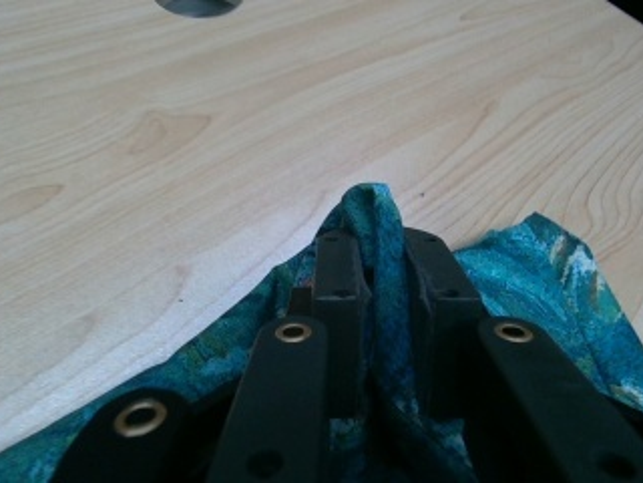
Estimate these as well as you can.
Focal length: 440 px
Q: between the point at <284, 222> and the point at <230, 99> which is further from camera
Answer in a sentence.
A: It's the point at <230, 99>.
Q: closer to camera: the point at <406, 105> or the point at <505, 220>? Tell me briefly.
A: Closer: the point at <505, 220>
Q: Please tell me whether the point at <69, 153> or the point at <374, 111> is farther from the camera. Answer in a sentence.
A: The point at <374, 111> lies farther out.
